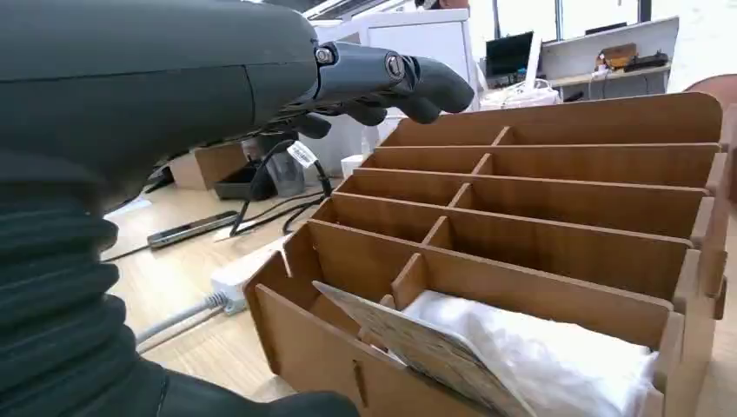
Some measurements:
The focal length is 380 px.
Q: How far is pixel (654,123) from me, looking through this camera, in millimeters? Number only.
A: 196
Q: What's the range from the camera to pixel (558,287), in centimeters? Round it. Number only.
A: 15
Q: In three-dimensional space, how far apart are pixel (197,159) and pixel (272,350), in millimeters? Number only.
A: 890
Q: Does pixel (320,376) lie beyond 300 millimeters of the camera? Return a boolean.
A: false
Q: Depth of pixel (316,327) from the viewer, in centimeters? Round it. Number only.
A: 19
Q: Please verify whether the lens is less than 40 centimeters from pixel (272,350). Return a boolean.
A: true
